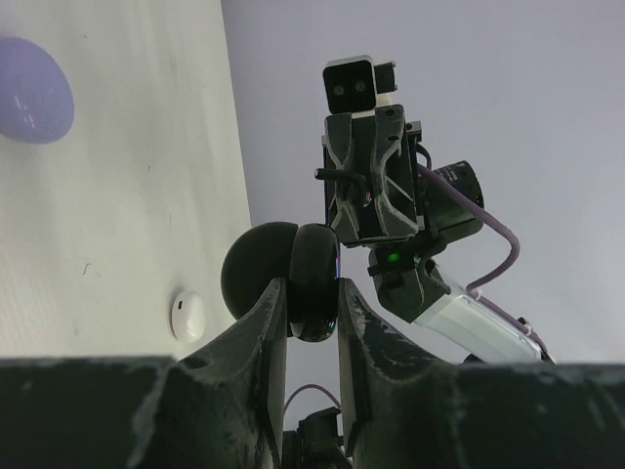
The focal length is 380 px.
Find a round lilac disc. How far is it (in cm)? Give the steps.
Pixel: (35, 93)
Edges: (37, 46), (37, 143)
Span in the image = 143 - 46 = 97 px
True span ≈ 4.6 cm
Depth = focal length × true span / span in the image = 380 × 4.6 / 97 = 18.0 cm
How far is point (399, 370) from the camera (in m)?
0.07
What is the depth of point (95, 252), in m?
0.24
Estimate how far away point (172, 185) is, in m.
0.38
